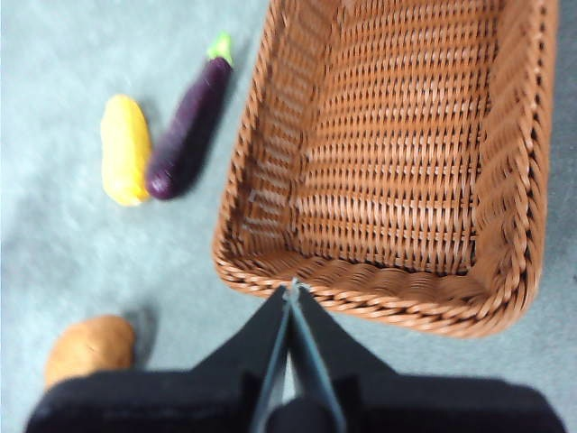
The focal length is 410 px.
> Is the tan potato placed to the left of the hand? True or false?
true
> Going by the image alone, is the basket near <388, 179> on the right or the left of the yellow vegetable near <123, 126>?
right
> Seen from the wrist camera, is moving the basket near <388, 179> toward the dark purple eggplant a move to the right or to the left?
left
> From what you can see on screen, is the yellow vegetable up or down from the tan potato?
up
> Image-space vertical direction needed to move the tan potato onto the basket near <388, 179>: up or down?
up
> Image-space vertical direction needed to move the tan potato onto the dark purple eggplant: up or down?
up
